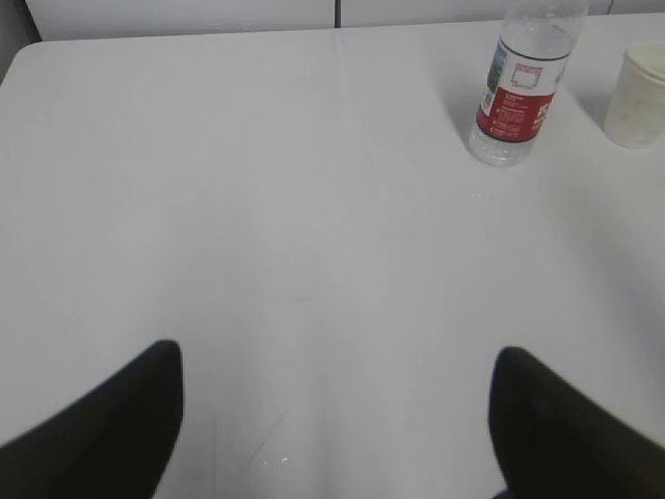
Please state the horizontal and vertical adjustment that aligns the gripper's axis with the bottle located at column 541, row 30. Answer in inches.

It's 5.9in right and 3.0in up.

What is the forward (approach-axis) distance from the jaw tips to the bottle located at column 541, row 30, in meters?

That'd be 0.306m.

